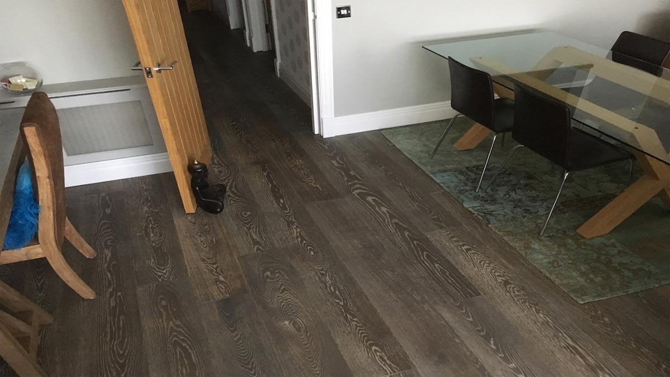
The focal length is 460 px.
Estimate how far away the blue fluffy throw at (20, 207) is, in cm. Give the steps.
Endpoints: (27, 162), (10, 250)
True size ≈ 34.9 cm
Size in the image = sqrt((27 - 10)^2 + (250 - 162)^2) = 90 px
Depth = focal length * true size / size in the image = 460 * 34.9 / 90 = 178.4 cm
